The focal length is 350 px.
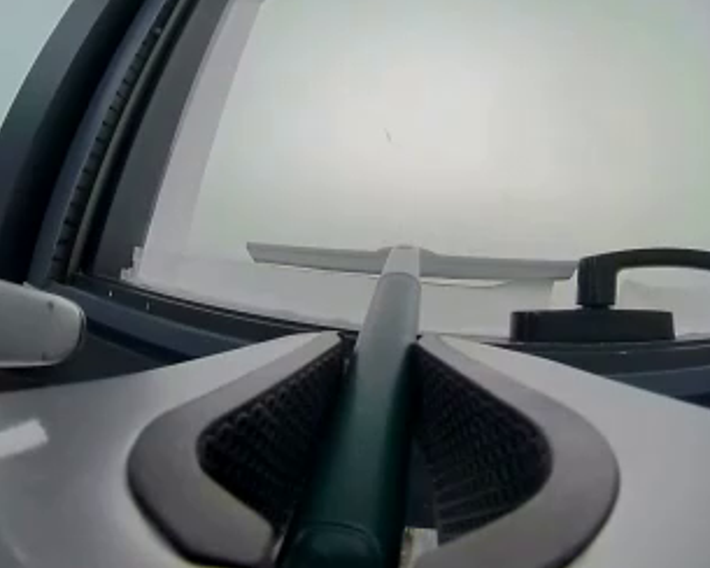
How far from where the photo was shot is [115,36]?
0.234 metres

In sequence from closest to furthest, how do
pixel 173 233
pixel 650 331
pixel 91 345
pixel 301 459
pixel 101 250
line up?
pixel 301 459 < pixel 650 331 < pixel 91 345 < pixel 101 250 < pixel 173 233

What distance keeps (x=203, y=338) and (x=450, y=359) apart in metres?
0.160

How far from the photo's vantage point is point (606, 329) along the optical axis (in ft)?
0.636

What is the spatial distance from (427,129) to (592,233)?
158 mm

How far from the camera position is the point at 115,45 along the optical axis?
237 millimetres

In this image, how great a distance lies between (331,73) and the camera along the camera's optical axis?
28.7 cm

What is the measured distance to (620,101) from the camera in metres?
0.237

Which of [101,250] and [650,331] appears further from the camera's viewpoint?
[101,250]

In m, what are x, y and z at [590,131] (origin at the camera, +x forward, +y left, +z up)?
(0.242, -0.200, 0.119)

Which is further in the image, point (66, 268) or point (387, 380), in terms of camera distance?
point (66, 268)

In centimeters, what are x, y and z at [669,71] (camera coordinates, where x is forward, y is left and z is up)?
(22.8, -31.5, 18.9)

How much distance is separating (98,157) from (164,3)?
0.156 m

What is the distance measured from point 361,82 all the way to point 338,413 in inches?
11.00

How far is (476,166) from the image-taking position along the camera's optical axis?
10.10 inches

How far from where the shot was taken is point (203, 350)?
20.5cm

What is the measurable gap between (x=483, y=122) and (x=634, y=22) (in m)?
0.233

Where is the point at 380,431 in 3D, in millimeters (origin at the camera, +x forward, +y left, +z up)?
(92, -6, -38)

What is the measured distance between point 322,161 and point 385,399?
222mm

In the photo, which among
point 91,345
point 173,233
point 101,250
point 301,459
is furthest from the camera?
point 173,233

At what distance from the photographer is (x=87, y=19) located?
0.218m

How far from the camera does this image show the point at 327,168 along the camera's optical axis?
27.8cm

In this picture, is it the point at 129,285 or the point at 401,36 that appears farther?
the point at 401,36
